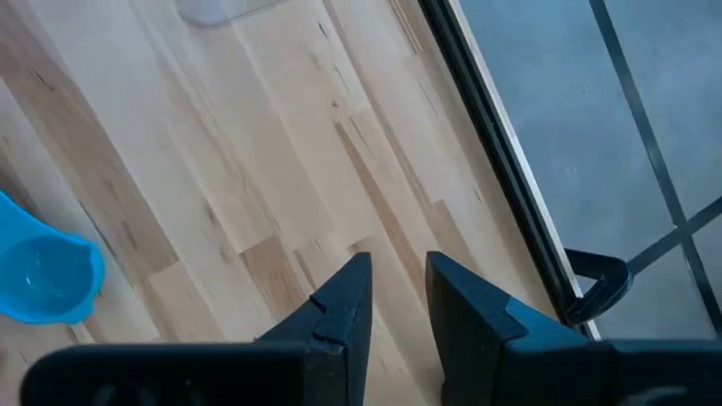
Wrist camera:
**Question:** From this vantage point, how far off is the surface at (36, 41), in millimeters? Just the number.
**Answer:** 289

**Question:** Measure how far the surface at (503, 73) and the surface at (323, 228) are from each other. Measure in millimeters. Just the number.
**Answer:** 1249

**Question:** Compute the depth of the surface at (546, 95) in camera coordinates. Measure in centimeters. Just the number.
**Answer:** 140.8

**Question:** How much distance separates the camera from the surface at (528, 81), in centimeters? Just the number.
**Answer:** 138.5

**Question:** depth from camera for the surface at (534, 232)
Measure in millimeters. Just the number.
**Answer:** 402

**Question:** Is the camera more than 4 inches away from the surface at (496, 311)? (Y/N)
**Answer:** N

